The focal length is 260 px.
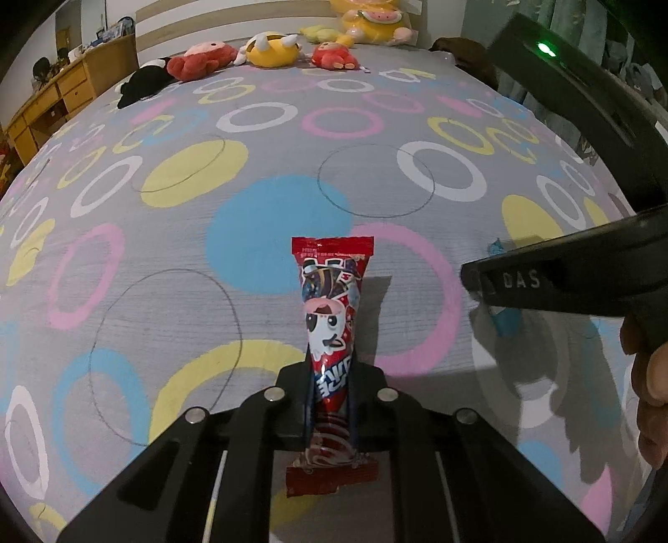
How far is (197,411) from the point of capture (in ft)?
0.210

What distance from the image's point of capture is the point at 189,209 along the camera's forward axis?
17.6cm

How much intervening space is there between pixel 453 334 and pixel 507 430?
7.4 cm

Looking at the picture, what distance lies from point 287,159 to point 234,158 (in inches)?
2.11

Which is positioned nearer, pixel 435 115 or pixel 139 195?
pixel 139 195

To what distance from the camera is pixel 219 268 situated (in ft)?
0.492

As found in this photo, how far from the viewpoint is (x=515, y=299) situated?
0.093 m

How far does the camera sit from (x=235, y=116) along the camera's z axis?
274 millimetres

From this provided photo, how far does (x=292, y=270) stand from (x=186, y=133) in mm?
261

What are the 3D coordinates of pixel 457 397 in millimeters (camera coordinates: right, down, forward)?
(70, 65, 120)

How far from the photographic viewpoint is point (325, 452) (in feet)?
0.258

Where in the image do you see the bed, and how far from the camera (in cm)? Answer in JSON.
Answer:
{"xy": [272, 138], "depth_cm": 23.8}

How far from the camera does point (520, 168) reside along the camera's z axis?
268 mm

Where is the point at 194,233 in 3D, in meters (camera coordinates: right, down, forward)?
(-0.098, -0.034, 0.164)

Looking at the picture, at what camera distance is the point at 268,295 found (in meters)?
0.144

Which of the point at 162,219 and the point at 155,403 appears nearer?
the point at 155,403

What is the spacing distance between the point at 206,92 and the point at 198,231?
1.328ft

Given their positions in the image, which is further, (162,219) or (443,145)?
(443,145)
